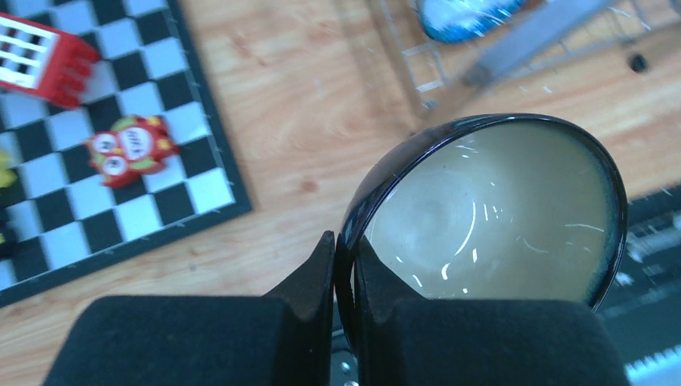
Prompt: How far back from the lens is the surface at (x=532, y=110) in centimetres? Number only.
Response: 37

Prompt: Out of the surface at (x=325, y=90) and the surface at (x=486, y=207), which is closer in?
Response: surface at (x=486, y=207)

Prompt: What's the length of the vector from the surface at (x=532, y=110) to the surface at (x=486, y=207) in centimetres? Number only.
Response: 26

Prompt: I want to know how far the surface at (x=642, y=359) is from the camera. Use centimetres. Number only.
Response: 34

Prompt: How far from the camera would you say the surface at (x=605, y=48) is in centimetres? Number only.
Response: 38

Prompt: Distance from the surface at (x=605, y=48) to the surface at (x=325, y=90) in centimetres? Number only.
Response: 31

Prompt: Please report the distance between the lens and the surface at (x=30, y=216). Use centimetres. Number only.
Response: 32

Prompt: How far from the camera would you say the surface at (x=141, y=165) is in centimetres? Number only.
Response: 31

